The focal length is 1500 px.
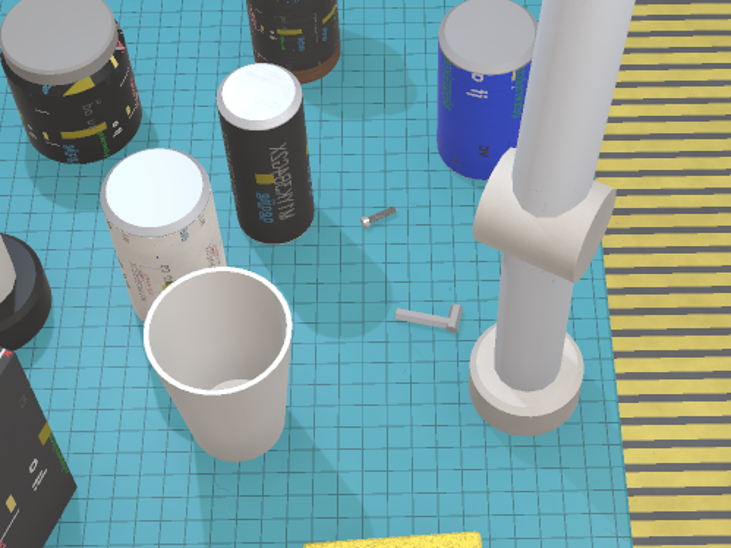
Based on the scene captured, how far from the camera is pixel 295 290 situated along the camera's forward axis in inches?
39.58

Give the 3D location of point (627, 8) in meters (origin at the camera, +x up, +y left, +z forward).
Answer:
(0.120, -0.118, 0.674)

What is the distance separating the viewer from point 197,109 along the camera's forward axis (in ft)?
3.582

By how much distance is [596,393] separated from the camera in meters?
0.956

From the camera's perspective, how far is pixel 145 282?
3.068ft

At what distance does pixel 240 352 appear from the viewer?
0.943 m

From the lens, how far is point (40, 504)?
2.909ft

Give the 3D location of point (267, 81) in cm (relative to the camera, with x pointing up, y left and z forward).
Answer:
(11.9, 6.1, 93.0)

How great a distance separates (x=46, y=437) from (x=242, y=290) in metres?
0.141

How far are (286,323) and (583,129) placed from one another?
22.8 cm

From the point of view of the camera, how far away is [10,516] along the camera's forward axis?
2.798 ft

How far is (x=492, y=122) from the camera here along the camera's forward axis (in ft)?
3.246

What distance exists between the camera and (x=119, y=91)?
3.368ft

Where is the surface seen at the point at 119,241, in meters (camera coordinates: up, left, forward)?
(0.020, 0.148, 0.909)
